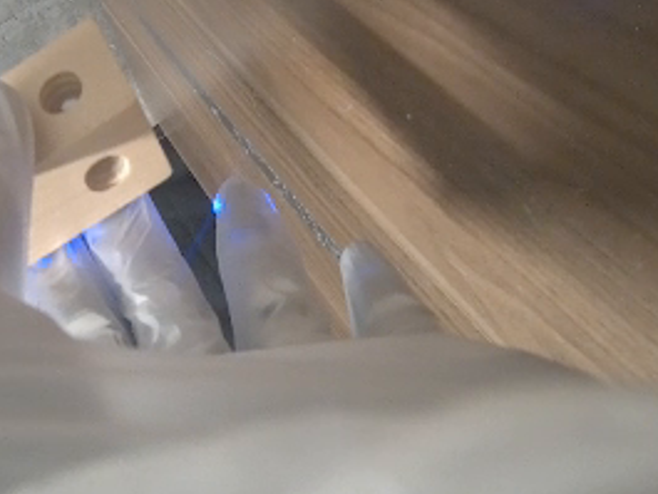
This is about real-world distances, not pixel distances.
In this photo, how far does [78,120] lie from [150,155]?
19 millimetres

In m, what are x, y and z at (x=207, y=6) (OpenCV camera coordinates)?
(-0.079, -0.138, 0.355)

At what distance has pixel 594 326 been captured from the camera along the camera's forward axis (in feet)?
0.62

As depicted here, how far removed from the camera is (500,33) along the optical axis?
0.534 feet

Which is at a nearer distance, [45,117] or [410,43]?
[45,117]

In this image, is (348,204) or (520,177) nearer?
(520,177)

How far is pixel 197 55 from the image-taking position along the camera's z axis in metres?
0.43

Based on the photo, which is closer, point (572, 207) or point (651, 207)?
point (651, 207)

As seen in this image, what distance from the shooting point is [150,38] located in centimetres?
55.2

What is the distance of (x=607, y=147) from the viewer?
6.03 inches

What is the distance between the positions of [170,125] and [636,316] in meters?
0.63

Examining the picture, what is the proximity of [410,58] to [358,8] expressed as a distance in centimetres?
2.8

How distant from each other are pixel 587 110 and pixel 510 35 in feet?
0.08

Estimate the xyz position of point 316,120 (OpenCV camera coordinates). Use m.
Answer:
(-0.009, -0.058, 0.293)

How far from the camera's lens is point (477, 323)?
251mm

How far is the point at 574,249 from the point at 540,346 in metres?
0.05

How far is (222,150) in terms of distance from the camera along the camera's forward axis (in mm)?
517

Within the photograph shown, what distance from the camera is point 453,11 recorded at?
17.3 centimetres

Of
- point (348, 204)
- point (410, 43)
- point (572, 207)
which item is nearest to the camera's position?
point (572, 207)

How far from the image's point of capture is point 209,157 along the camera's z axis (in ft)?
1.96

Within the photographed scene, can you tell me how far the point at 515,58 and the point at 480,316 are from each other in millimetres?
110

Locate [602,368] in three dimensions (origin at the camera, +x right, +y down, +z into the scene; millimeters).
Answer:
(80, 36, 196)

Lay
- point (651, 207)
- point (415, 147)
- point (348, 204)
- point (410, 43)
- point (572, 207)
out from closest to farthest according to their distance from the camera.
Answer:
1. point (651, 207)
2. point (572, 207)
3. point (410, 43)
4. point (415, 147)
5. point (348, 204)
